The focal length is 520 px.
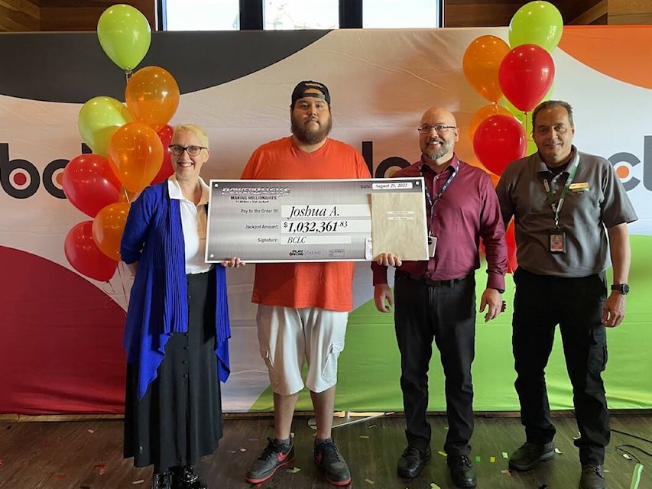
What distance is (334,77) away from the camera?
110 inches

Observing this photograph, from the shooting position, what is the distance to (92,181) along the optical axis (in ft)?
7.95

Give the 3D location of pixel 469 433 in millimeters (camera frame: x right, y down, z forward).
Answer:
(626, 824, 2252)

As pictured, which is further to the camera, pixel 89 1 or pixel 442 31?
pixel 89 1

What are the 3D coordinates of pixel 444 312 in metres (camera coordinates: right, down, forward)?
(0.49, 0.29, 2.16)

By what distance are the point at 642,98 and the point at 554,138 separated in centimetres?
108

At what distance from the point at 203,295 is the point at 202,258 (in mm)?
153

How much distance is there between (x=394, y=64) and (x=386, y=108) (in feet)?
0.78

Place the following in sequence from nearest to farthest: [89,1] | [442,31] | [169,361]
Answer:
[169,361] → [442,31] → [89,1]

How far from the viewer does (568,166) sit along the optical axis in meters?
2.15

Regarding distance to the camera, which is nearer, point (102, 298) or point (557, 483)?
point (557, 483)

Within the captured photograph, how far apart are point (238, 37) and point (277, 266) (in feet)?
4.40

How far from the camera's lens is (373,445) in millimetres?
2631

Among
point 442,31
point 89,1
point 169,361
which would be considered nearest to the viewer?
point 169,361

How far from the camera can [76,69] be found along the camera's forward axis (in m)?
2.83

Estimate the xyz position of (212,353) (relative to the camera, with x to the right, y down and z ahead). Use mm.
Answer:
(-473, 453, 2169)

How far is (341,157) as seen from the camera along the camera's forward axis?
89.4 inches

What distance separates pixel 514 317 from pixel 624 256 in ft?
1.72

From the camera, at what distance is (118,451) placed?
2635 mm

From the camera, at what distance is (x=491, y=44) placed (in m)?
2.52

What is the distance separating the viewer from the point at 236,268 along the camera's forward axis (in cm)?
291

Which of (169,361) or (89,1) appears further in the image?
(89,1)

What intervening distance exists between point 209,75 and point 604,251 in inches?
83.7
